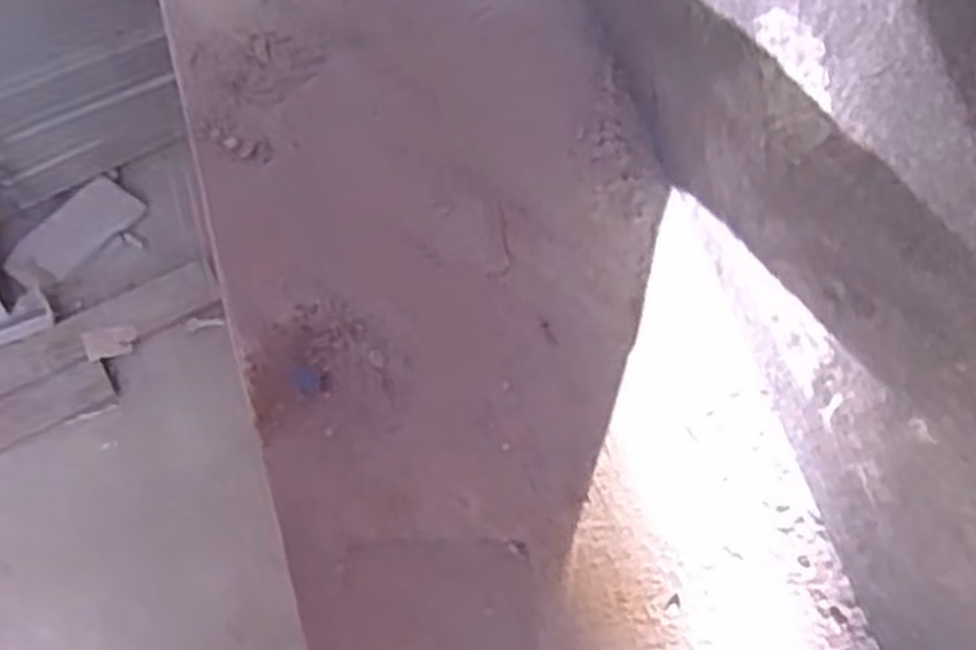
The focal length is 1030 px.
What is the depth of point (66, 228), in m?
1.691
